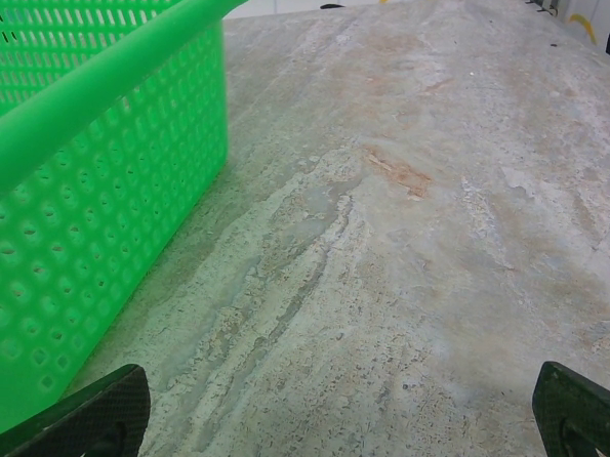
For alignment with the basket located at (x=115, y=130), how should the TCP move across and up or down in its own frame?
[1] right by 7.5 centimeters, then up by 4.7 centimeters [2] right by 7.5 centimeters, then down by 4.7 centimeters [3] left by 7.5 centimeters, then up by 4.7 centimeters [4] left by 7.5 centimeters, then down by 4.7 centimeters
3
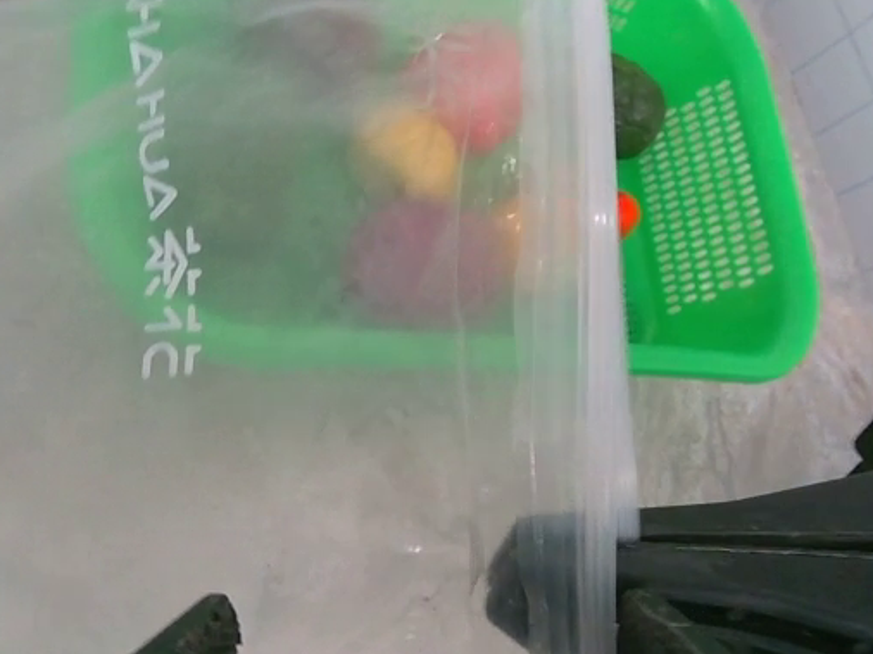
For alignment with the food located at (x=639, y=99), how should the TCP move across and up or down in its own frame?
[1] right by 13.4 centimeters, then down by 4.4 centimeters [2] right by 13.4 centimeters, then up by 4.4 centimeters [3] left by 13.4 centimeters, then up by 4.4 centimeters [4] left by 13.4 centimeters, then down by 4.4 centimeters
2
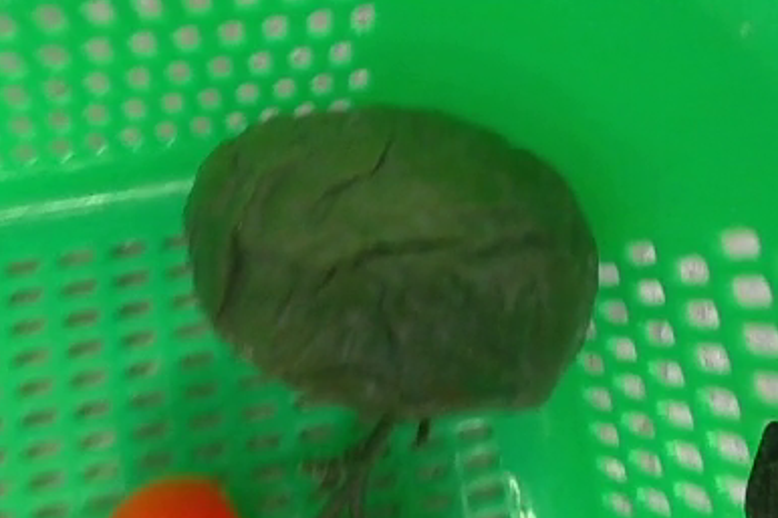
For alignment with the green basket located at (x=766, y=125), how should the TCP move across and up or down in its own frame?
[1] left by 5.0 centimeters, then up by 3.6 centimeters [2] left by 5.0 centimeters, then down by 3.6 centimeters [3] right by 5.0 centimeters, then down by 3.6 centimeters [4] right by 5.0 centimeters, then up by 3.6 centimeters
4
